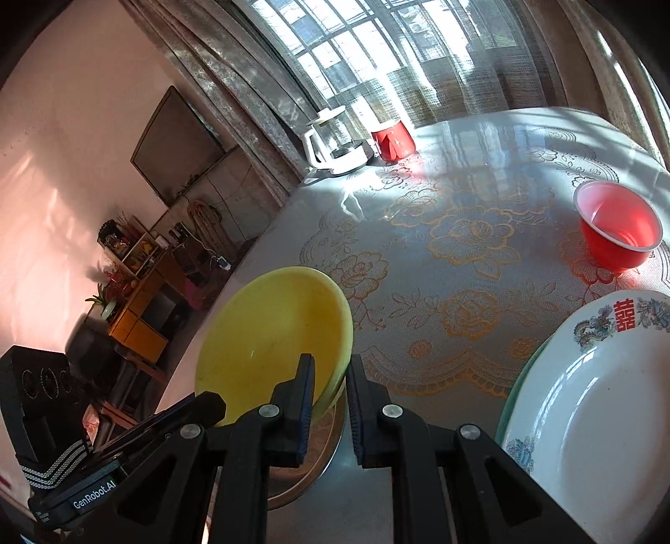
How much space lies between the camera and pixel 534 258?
0.20m

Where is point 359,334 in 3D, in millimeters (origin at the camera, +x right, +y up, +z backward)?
(32, -44, -270)

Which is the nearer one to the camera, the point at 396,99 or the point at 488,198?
the point at 488,198

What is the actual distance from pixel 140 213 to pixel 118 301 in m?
0.98

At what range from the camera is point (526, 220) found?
0.779 feet

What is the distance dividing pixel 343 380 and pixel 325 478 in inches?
5.37

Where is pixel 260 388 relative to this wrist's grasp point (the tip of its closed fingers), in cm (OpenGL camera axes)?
(-4.9, -3.0, -3.7)

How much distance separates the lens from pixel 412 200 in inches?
15.29

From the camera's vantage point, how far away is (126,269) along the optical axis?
7.303ft

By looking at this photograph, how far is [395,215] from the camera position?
1.267 feet

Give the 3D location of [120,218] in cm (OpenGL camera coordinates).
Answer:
(-247.9, 87.5, -221.1)

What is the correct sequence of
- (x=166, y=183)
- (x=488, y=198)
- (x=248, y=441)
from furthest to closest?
(x=166, y=183) > (x=488, y=198) > (x=248, y=441)

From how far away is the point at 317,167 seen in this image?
1.951ft

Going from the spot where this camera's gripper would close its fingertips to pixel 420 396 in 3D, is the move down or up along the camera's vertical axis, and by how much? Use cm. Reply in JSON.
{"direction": "down", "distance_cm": 4.9}

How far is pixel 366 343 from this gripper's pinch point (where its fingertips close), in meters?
0.13

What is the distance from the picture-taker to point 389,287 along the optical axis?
0.29m

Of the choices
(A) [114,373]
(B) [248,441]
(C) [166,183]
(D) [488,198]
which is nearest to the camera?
(B) [248,441]

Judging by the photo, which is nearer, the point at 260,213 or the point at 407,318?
the point at 407,318

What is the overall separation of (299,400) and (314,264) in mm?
334

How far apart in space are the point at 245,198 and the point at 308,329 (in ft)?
5.38

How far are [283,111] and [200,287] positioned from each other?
1.82 metres

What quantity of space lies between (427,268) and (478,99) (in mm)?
881

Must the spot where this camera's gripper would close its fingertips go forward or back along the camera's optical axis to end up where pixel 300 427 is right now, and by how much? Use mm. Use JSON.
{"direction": "back", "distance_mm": 56}

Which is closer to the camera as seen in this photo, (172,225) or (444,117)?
(444,117)

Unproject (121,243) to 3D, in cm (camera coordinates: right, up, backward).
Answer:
(-241.5, 56.4, -222.5)

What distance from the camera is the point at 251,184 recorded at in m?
1.46

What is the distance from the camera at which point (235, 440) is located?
0.06m
